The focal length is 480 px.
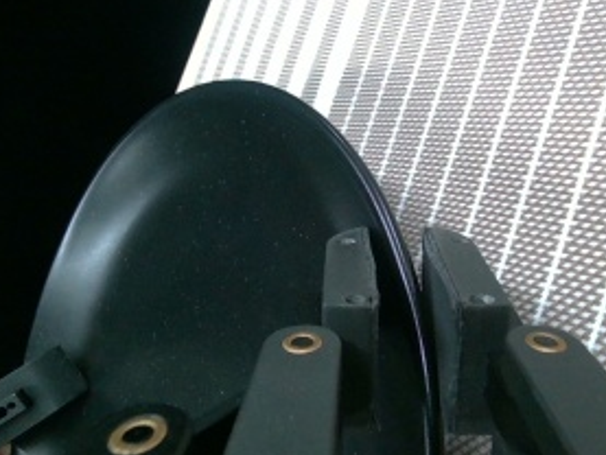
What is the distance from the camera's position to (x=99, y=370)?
0.693 ft

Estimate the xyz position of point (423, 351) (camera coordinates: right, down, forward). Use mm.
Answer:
(22, 23, 85)

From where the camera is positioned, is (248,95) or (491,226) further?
(248,95)

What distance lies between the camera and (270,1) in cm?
25.1

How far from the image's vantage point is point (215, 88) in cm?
18.4

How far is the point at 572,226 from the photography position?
0.105 meters

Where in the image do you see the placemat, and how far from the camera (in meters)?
(604,143), 0.104 meters

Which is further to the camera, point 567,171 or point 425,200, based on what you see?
point 425,200

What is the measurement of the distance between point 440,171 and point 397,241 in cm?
4.8

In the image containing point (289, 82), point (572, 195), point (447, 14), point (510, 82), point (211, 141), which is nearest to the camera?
point (572, 195)

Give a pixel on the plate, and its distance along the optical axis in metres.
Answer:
(202,250), 0.189 metres

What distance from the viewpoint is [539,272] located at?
10.8 centimetres

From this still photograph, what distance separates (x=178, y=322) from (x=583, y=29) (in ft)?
0.545

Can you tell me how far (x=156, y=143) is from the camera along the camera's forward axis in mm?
209

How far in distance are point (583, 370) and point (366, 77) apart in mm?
139

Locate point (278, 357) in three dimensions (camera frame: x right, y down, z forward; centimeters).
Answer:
(-0.3, 1.8, 6.6)

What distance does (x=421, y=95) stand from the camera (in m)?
0.153

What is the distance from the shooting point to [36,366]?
20.5 cm

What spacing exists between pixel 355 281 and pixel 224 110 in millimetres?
121
